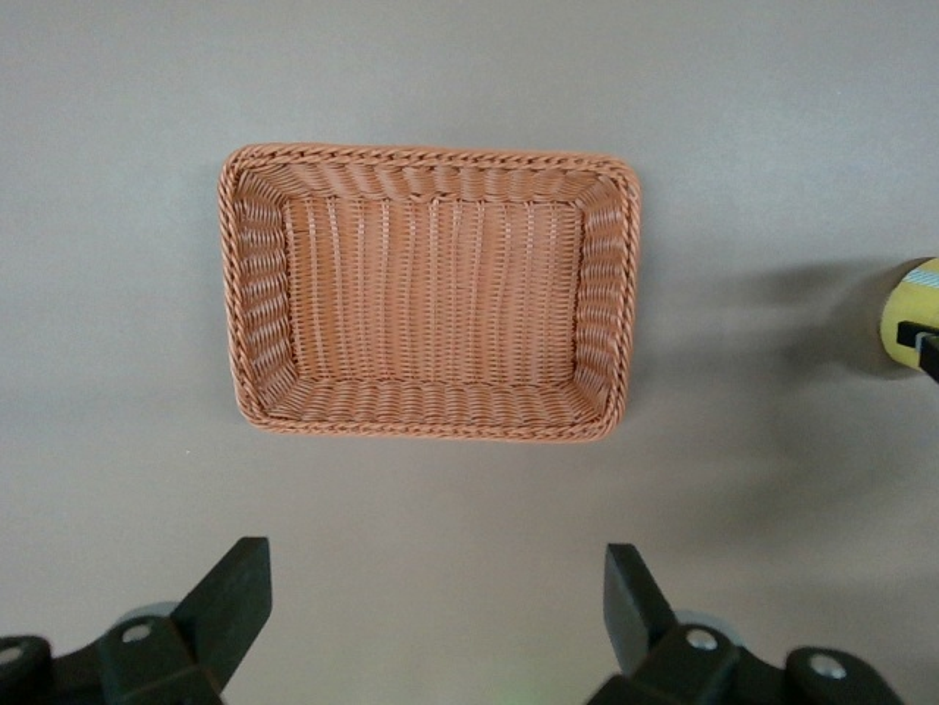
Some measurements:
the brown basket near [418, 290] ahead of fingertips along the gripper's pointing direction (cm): 37.9
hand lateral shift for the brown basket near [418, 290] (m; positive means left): 0.042
